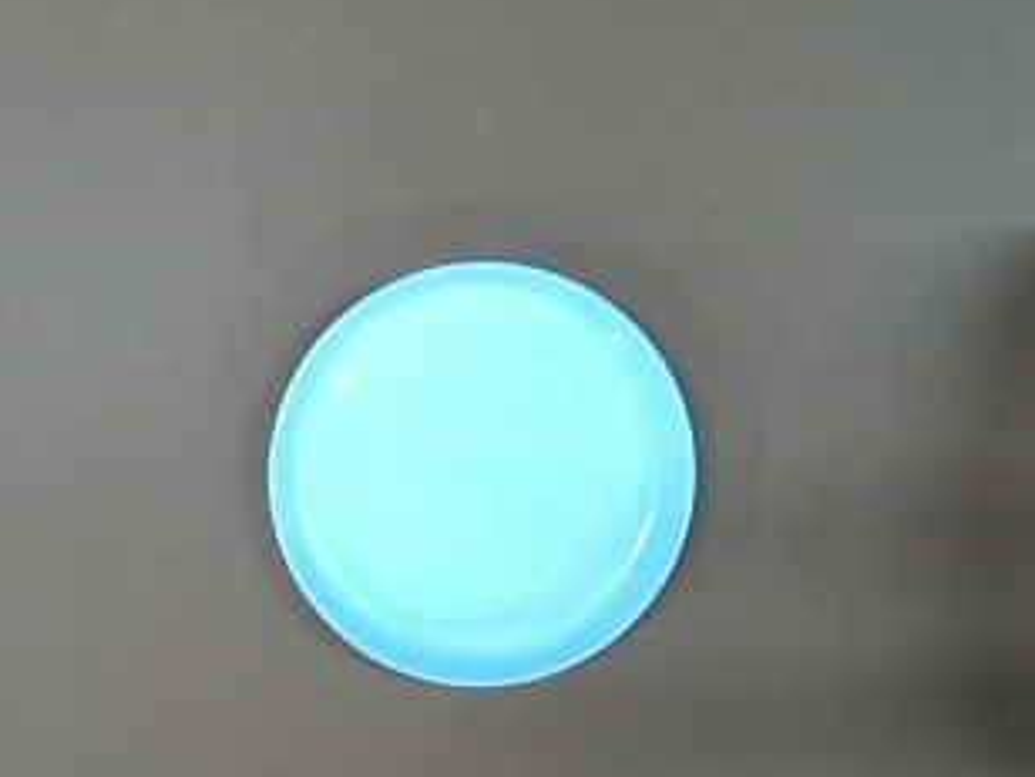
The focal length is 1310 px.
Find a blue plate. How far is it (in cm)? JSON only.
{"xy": [488, 479], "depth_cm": 58.3}
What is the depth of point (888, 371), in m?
0.572
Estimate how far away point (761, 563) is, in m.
0.587
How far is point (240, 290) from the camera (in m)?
0.587
